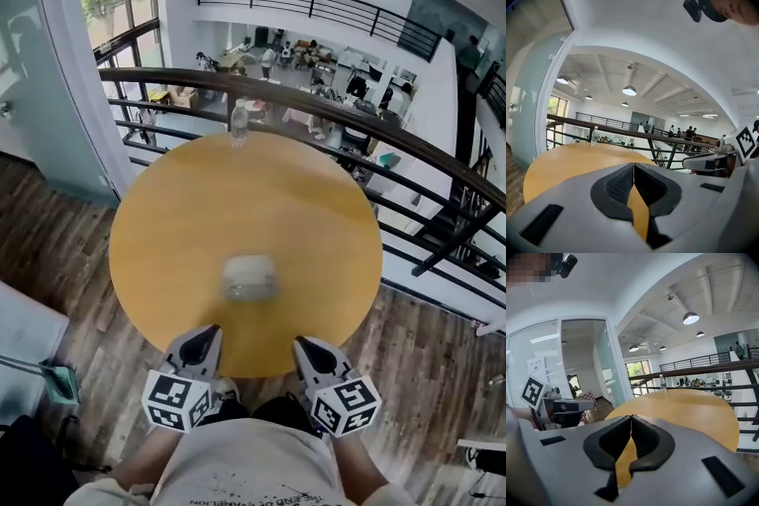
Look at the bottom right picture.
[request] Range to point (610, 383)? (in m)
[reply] Somewhere near 1.86 m.
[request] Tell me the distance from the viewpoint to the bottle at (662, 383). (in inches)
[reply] 33 in, roughly.
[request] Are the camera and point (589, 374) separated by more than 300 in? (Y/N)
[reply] N.
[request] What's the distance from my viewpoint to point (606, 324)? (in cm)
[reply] 127 cm from the camera.
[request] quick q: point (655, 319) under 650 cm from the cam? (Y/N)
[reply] Y.
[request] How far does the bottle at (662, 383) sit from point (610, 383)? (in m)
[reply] 1.38 m
